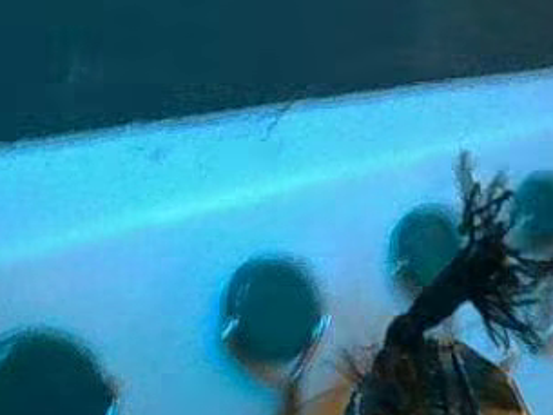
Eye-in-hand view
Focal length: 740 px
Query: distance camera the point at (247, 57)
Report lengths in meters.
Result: 0.132 meters
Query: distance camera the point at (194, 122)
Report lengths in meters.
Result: 0.124 meters
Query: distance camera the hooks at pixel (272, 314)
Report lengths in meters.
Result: 0.125 meters
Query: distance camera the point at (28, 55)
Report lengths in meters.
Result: 0.111 meters
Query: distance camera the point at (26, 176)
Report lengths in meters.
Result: 0.108 meters
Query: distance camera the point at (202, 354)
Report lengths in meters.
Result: 0.119 meters
